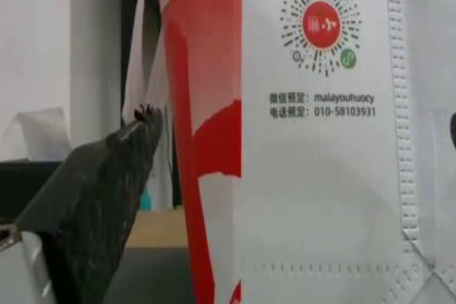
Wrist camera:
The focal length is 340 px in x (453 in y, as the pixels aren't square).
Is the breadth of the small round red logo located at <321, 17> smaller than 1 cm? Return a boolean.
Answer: False
